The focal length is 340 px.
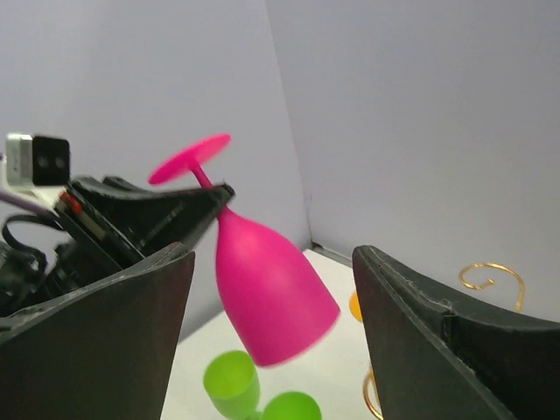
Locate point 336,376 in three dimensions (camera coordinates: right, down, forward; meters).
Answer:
(0.114, 0.330, 0.665)

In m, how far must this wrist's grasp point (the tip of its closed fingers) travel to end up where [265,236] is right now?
0.114

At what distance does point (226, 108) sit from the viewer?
77.2 centimetres

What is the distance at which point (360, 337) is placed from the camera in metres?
0.734

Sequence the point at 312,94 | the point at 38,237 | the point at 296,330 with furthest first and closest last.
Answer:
the point at 312,94
the point at 38,237
the point at 296,330

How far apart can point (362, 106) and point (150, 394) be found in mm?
704

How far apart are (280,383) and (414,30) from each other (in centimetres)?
68.9

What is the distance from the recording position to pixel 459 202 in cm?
65.9

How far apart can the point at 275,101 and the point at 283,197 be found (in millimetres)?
260

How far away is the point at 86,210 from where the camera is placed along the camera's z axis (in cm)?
26.1

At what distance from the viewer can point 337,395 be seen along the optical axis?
2.071 feet

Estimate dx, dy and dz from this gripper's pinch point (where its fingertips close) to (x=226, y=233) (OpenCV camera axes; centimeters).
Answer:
(-3.7, 0.1, 11.6)

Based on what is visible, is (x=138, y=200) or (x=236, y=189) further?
(x=236, y=189)

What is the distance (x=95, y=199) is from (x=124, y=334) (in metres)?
0.208

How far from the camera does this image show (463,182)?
63.5cm

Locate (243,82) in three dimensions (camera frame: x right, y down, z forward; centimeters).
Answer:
(-7.8, -28.5, 78.3)

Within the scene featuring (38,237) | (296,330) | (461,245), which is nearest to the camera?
(296,330)

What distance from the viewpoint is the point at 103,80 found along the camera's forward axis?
59.8 centimetres

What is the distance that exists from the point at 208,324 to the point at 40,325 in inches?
33.42

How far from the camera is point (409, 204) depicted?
2.458 ft

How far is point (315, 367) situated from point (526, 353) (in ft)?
2.339

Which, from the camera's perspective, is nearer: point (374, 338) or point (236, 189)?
point (374, 338)

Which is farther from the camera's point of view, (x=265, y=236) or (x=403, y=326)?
(x=265, y=236)

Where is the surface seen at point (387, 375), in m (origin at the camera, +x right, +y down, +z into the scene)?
(0.034, 0.052, 0.106)

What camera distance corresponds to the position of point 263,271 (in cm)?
24.4

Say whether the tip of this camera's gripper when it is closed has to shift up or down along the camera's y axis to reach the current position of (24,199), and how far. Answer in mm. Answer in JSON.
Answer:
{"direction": "up", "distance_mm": 24}

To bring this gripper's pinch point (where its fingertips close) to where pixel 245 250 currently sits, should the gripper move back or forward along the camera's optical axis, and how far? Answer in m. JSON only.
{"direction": "forward", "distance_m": 0.103}
